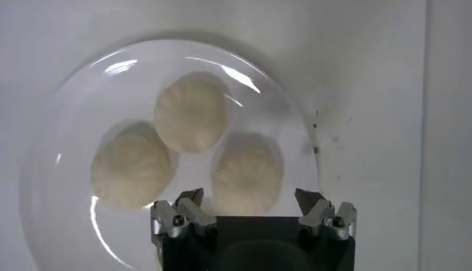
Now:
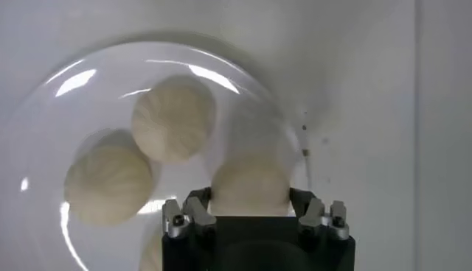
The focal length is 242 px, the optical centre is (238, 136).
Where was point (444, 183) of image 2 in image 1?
out of view
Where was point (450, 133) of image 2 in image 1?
out of view
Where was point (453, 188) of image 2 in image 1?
out of view
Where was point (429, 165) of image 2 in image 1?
out of view
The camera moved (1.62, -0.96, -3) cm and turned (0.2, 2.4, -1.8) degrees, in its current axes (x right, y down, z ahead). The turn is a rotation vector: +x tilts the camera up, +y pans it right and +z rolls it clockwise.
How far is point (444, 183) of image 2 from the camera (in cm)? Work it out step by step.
Match in image 1: out of view, so can't triangulate
Depth ≈ 34.9 cm
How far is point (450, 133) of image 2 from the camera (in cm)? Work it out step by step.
Match in image 1: out of view, so can't triangulate
Depth ≈ 35.1 cm
